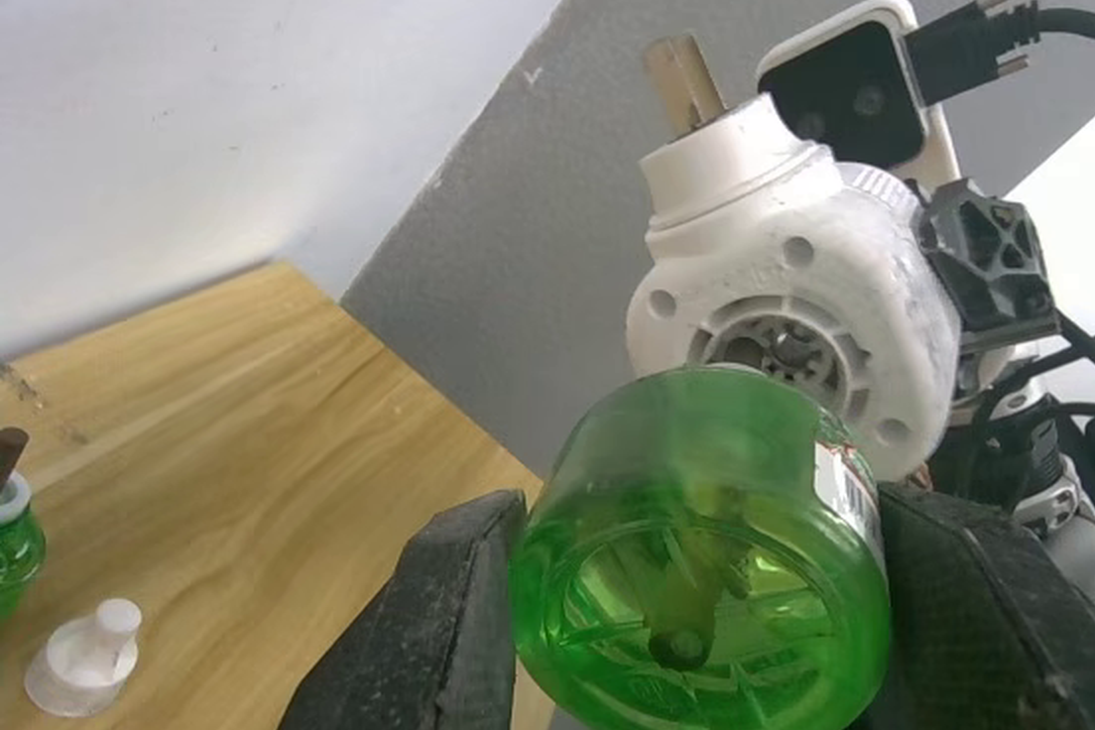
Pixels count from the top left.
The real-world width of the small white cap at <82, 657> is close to 2.7 centimetres.
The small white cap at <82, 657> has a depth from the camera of 24.7 centimetres.
